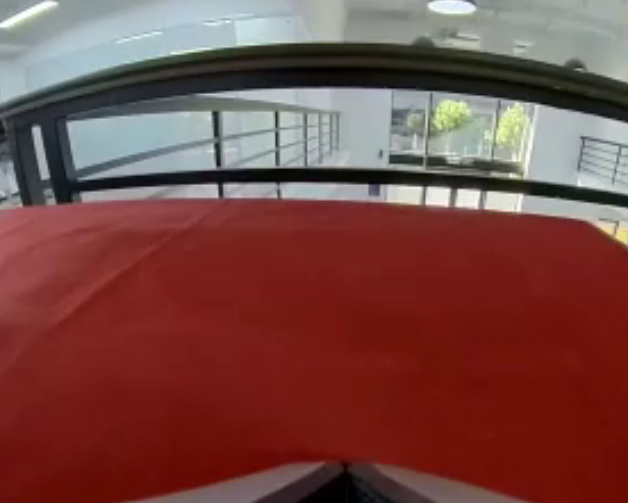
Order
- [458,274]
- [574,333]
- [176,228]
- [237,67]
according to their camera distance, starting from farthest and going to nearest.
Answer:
[237,67], [176,228], [458,274], [574,333]

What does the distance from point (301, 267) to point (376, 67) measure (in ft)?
1.363

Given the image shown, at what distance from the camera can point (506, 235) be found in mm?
405

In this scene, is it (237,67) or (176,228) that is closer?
(176,228)

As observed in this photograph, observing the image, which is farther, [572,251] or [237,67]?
[237,67]

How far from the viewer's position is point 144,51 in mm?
4970

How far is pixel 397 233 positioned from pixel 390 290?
142 mm

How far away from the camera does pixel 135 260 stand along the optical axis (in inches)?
13.88

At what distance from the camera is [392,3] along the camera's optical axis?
565.9 centimetres

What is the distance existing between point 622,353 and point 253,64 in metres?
0.647

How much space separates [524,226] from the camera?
1.449 feet

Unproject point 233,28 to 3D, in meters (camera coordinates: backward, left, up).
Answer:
(-4.734, 1.227, 3.321)

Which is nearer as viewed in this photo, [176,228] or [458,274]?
[458,274]

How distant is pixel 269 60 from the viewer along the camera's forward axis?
571mm

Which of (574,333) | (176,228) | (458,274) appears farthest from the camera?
(176,228)

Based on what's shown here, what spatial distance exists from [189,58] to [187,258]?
447mm

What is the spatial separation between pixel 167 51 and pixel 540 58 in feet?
21.494

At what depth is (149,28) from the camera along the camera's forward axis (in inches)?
188.98

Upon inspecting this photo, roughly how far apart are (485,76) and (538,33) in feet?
23.466

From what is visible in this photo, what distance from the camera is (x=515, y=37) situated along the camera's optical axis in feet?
17.601

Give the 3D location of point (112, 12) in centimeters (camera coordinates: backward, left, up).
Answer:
(-466.2, 322.7, 385.7)

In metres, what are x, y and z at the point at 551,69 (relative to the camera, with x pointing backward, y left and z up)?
(-0.494, -0.403, 0.332)

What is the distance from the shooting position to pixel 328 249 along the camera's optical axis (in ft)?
1.191
